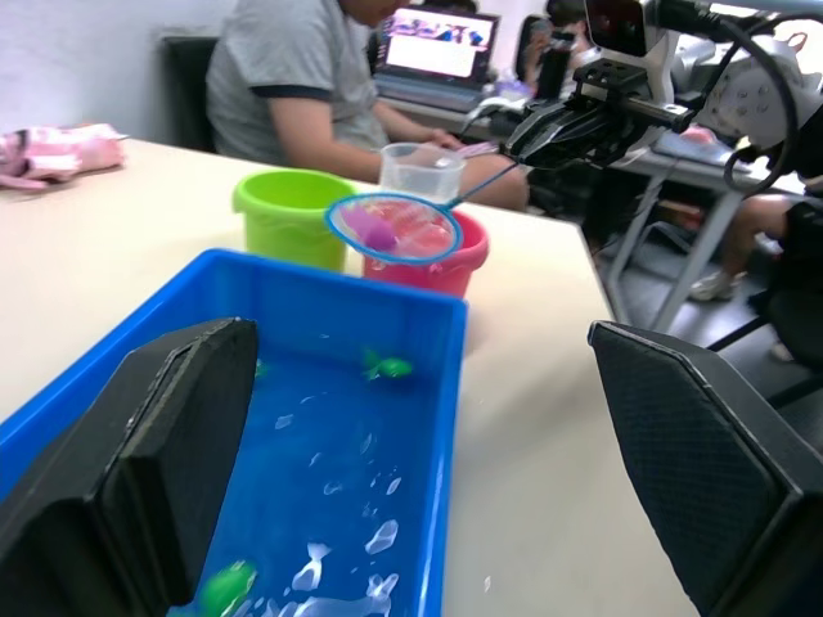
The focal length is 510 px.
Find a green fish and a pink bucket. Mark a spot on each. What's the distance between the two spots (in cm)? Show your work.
Green fish: at (392, 366), depth ≈ 37.0 cm
Pink bucket: at (446, 277), depth ≈ 39.8 cm
Gap across the image ≈ 7.9 cm
Depth gap = 39.8 - 37.0 = 2.8 cm
Straight-line distance = sqrt(gap across the image^2 + depth gap^2) = sqrt(7.9^2 + 2.8^2) = 8.4 cm
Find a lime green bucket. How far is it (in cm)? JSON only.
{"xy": [289, 237], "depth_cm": 43.1}
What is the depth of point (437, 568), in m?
0.192
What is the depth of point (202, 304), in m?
0.359
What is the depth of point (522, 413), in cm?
38.0
